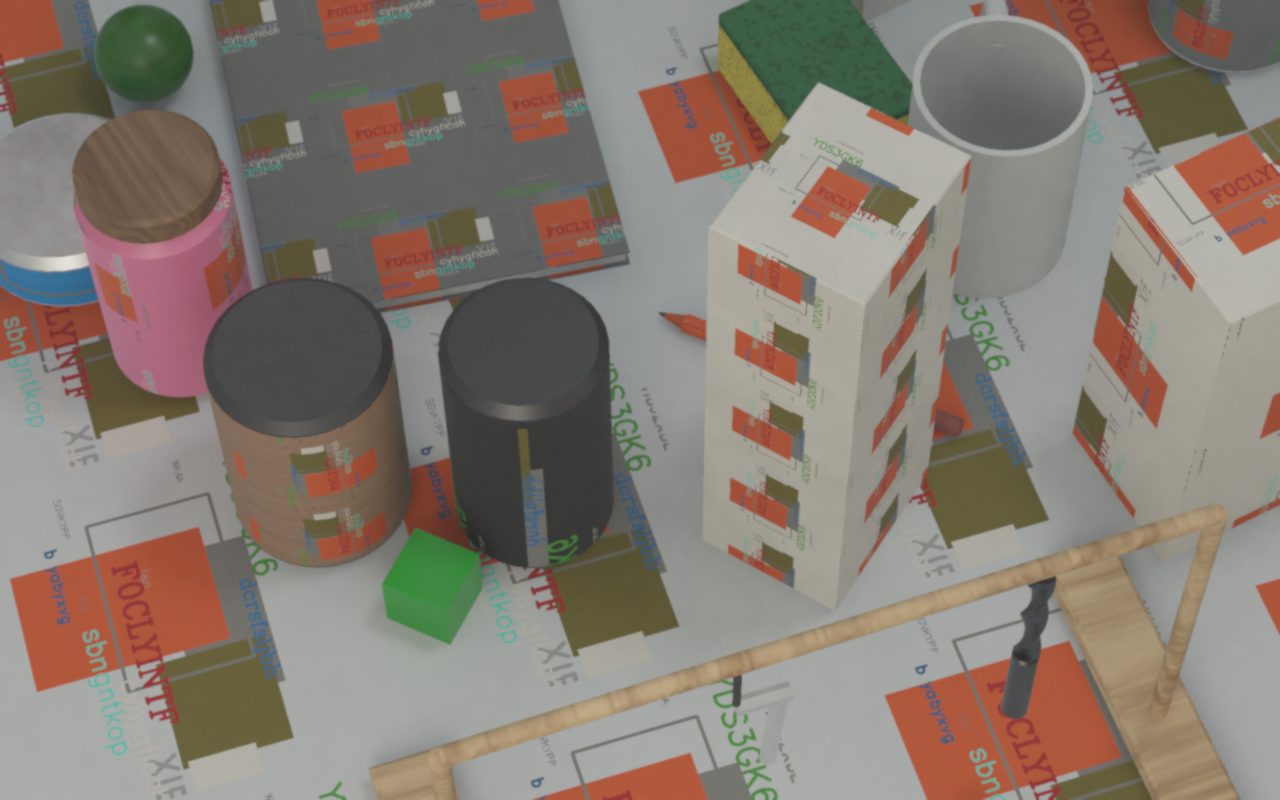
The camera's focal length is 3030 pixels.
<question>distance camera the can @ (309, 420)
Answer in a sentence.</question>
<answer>The can @ (309, 420) sits about 116 cm away.</answer>
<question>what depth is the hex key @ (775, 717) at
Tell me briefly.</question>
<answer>Around 108 cm.</answer>
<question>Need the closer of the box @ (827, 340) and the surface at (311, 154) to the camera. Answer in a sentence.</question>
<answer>It's the box @ (827, 340).</answer>
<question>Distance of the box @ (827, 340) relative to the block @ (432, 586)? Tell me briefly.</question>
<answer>Close to 22 cm.</answer>
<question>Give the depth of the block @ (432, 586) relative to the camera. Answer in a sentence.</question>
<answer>That's 121 cm.</answer>
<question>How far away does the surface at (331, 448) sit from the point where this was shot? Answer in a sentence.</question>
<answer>I'd estimate 117 cm.</answer>
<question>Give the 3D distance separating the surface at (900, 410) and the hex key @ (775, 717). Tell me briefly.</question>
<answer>Roughly 15 cm.</answer>
